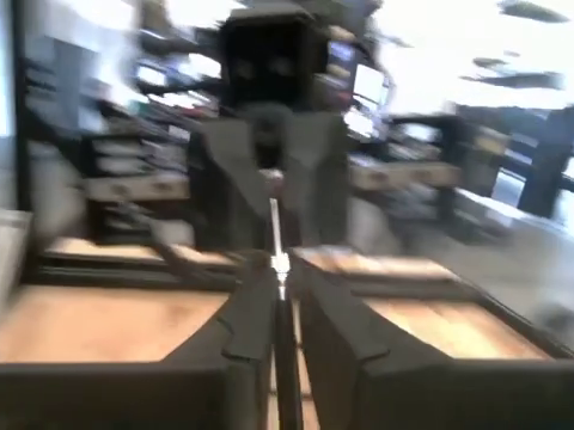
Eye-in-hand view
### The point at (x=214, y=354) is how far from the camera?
0.059m

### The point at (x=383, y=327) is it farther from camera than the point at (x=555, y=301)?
no

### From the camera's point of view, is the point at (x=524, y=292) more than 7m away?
no

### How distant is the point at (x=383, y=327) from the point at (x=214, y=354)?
0.031m

